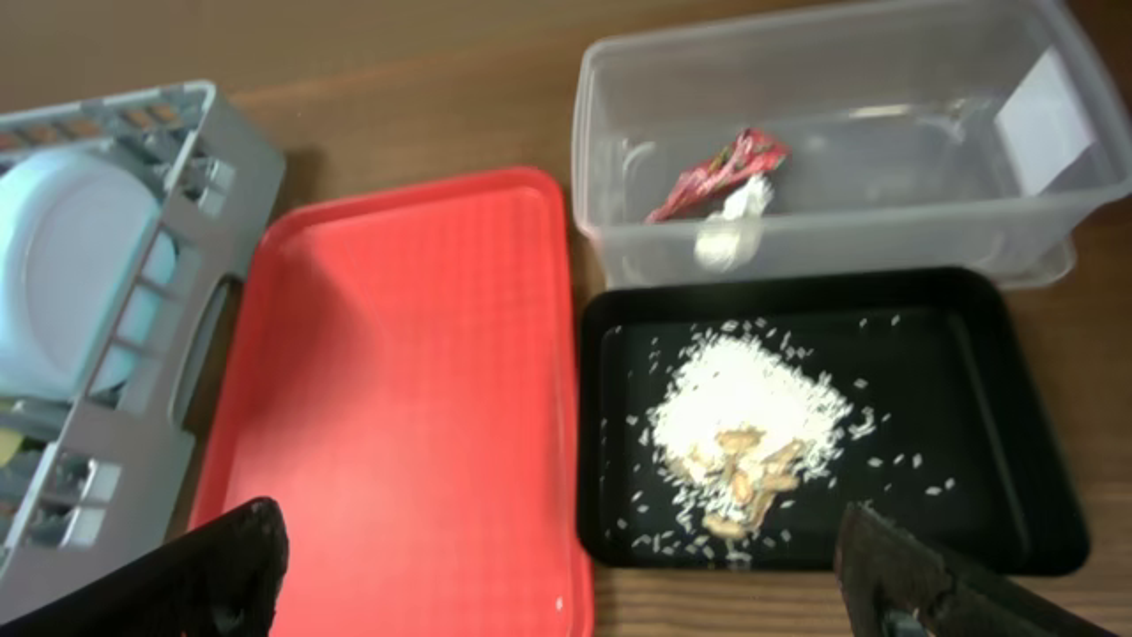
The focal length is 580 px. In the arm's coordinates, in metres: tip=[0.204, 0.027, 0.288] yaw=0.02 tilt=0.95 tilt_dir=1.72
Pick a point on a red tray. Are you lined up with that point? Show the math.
Red tray: pixel (398, 413)
Where the gripper would land if lowered straight down: (648, 608)
Gap right in the image: about -0.183 m
Gap up in the image: about 0.137 m
Image right, in the arm's axes = (cos(yaw), sin(yaw)) = (cos(0.02), sin(0.02)) = (1.000, 0.020)
Image up, in the arm's axes = (-sin(yaw), cos(yaw)) = (-0.020, 1.000)
Move = gap right * image right + gap up * image up = -0.183 * (1.000, 0.020) + 0.137 * (-0.020, 1.000) = (-0.186, 0.133) m
Goal = tip + move = (0.204, 0.027) + (-0.186, 0.133) = (0.018, 0.160) m
Length of the move = sqrt((-0.186)^2 + 0.133^2) = 0.229 m
Lined up (within 0.02 m)? 0.229 >= 0.02, so no
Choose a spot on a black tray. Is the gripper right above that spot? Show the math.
Black tray: pixel (941, 365)
Where the gripper would land if lowered straight down: (648, 608)
Gap right in the image: about 0.205 m
Gap up in the image: about 0.143 m
Image right, in the arm's axes = (cos(yaw), sin(yaw)) = (cos(0.02), sin(0.02)) = (1.000, 0.020)
Image up, in the arm's axes = (-sin(yaw), cos(yaw)) = (-0.020, 1.000)
Move = gap right * image right + gap up * image up = 0.205 * (1.000, 0.020) + 0.143 * (-0.020, 1.000) = (0.202, 0.147) m
Goal = tip + move = (0.204, 0.027) + (0.202, 0.147) = (0.406, 0.174) m
Length of the move = sqrt(0.202^2 + 0.147^2) = 0.250 m
Lined up (within 0.02 m)? 0.250 >= 0.02, so no
